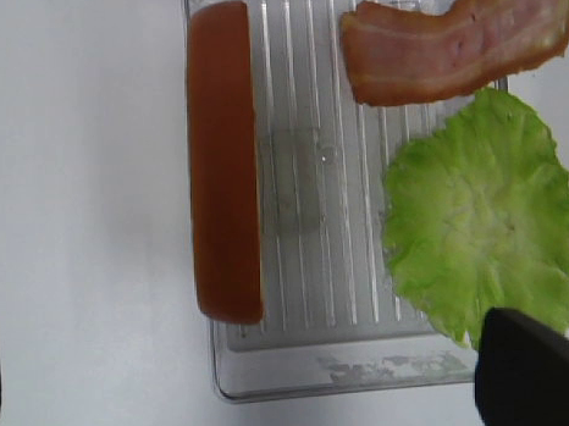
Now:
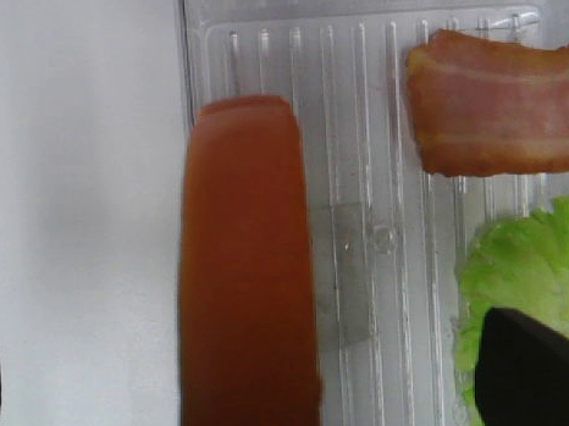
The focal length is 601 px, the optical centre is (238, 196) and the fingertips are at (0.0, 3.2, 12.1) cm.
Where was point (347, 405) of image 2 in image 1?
[305, 276]
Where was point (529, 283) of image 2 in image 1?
[432, 182]
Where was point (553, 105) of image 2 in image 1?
[442, 52]
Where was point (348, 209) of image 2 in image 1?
[303, 132]
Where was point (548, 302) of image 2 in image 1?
[446, 194]
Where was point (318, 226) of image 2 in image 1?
[281, 144]
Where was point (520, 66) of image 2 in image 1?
[421, 27]
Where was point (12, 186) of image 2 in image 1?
[67, 113]
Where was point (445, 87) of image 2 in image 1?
[367, 41]
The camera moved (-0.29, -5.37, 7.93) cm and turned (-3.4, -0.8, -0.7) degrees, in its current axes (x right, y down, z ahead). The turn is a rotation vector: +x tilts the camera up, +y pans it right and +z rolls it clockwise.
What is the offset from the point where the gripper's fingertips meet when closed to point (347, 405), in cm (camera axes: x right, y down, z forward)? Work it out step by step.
In image 1: (305, 276)
Lens distortion: small
Without the rotation = (305, 276) rotated by (3.4, 0.8, 0.7) degrees = (312, 241)
Disparity in y = 241 - 405 = -164 px
Pixels from centre = 241 - 196 = 45 px
Depth = (focal length * move down - pixels from centre * move ahead) / disparity = (601 * (-5.37) - 45 * 7.93) / (-164) = (-3227.37 - 356.85) / (-164) = -3584.22 / (-164) = 21.9 cm
Right of the camera = (x - centre x) * depth / focal length = (347 - 238) * 21.9 / 601 = 4.0 cm
Down from the camera = (y - centre y) * depth / focal length = (405 - 196) * 21.9 / 601 = 7.6 cm
Offset = (right, down, depth) - fingertips = (4.0, 7.6, 21.9) - (0.0, 3.2, 12.1) = (4.0, 4.4, 9.8) cm
Would the fingertips close on that exact spot? no
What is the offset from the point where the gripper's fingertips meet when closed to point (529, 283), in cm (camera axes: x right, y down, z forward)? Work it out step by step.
In image 1: (432, 182)
Lens distortion: small
Without the rotation = (432, 182) rotated by (3.4, 0.8, 0.7) degrees = (442, 149)
Disparity in y = 149 - 283 = -134 px
Pixels from centre = 149 - 196 = -47 px
Depth = (focal length * move down - pixels from centre * move ahead) / disparity = (601 * (-5.37) - (-47) * 7.93) / (-134) = (-3227.37 - (-372.71)) / (-134) = -2854.66 / (-134) = 21.3 cm
Right of the camera = (x - centre x) * depth / focal length = (529 - 238) * 21.3 / 601 = 10.3 cm
Down from the camera = (y - centre y) * depth / focal length = (283 - 196) * 21.3 / 601 = 3.1 cm
Offset = (right, down, depth) - fingertips = (10.3, 3.1, 21.3) - (0.0, 3.2, 12.1) = (10.3, -0.1, 9.2) cm
Would the fingertips close on that exact spot? no
